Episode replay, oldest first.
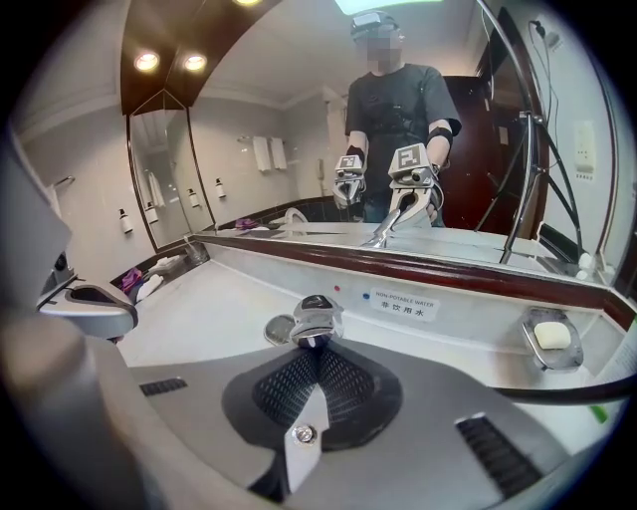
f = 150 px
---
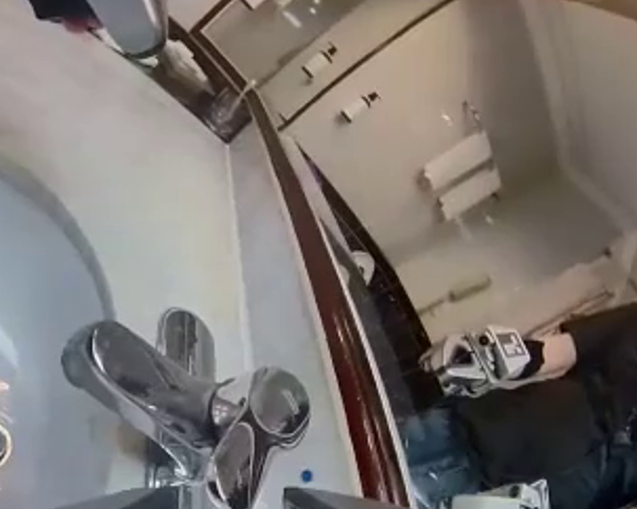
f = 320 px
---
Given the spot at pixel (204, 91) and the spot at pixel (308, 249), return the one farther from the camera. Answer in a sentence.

The spot at pixel (204, 91) is further.

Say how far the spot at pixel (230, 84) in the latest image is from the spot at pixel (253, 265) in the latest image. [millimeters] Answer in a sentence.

It's about 740 millimetres.

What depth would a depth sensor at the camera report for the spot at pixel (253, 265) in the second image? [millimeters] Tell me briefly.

Roughly 445 millimetres from the viewpoint.

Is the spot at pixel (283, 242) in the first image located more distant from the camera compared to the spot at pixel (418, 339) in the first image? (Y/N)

Y

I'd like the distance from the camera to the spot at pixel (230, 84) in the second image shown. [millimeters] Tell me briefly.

Depth: 926 millimetres.

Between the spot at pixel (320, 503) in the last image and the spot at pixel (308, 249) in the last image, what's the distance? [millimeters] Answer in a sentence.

The distance is about 330 millimetres.

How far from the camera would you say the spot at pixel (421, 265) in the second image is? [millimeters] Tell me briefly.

Looks like 2015 millimetres.

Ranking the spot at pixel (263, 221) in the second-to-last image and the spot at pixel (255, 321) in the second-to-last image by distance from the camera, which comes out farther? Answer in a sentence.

It would be the spot at pixel (263, 221) in the second-to-last image.

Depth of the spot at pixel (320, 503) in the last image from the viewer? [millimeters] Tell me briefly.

81 millimetres from the camera.

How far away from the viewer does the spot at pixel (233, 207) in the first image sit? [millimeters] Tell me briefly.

1274 millimetres, roughly.

